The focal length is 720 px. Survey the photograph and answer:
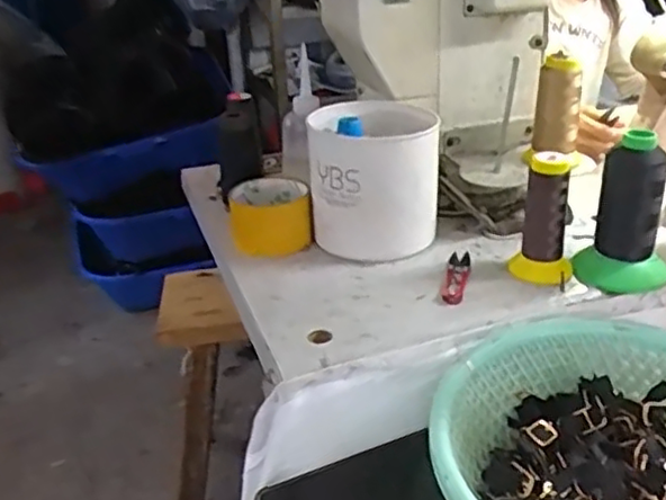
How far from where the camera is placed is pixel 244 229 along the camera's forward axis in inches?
31.02

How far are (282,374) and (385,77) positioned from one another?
0.348 m

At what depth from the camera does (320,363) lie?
1.878ft

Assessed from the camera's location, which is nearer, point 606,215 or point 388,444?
point 388,444

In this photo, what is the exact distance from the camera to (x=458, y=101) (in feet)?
2.596

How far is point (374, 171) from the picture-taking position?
674mm

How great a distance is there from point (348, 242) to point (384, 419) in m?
0.221

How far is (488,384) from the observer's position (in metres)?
0.574

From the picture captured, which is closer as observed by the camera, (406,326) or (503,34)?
(406,326)

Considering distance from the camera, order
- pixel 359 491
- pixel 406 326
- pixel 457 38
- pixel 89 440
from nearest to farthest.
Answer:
1. pixel 359 491
2. pixel 406 326
3. pixel 457 38
4. pixel 89 440

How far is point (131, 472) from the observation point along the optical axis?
64.81 inches

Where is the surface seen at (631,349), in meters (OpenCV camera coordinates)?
(0.252, 0.084, 0.587)

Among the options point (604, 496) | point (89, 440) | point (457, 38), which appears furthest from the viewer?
point (89, 440)

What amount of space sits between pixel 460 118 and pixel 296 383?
0.385 m

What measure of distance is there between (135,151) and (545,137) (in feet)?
5.115

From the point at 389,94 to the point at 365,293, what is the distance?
0.238 meters

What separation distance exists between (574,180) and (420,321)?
286 mm

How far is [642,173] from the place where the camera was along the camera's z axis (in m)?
0.607

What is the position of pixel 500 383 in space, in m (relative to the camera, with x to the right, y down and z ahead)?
(0.137, 0.109, 0.582)

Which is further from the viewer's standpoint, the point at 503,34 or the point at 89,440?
the point at 89,440

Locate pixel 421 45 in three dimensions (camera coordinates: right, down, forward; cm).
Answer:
(9.3, -21.4, 75.4)

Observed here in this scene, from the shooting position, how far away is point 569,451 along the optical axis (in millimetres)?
512

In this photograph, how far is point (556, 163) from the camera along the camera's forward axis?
0.621 meters
